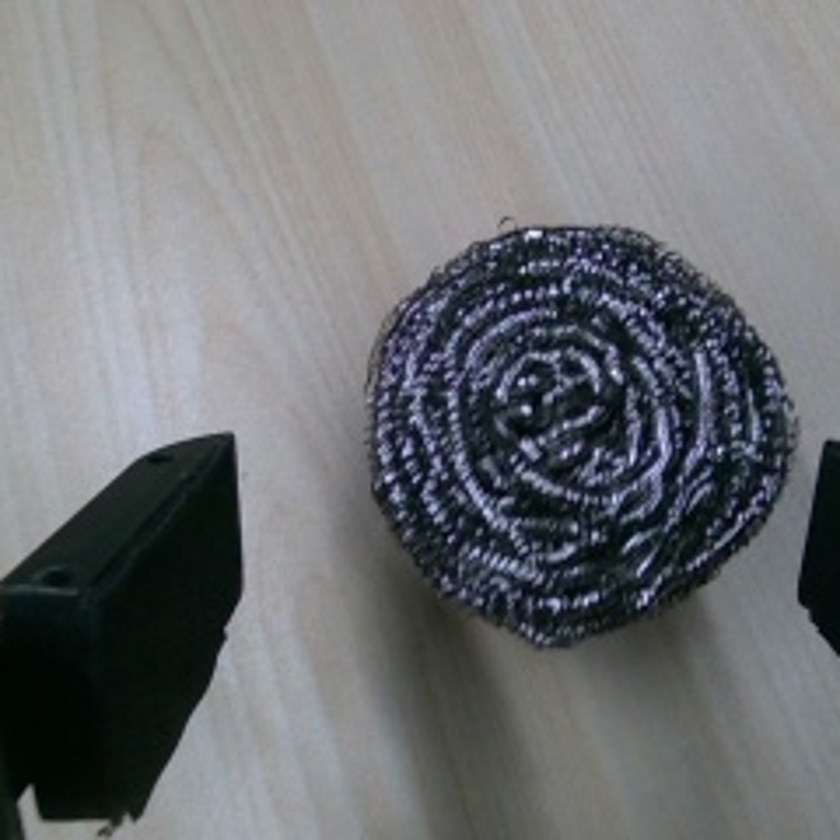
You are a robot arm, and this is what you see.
The width of the steel wool scrubber is 57 mm.
From the viewpoint of this photo, the steel wool scrubber is 101 mm away.
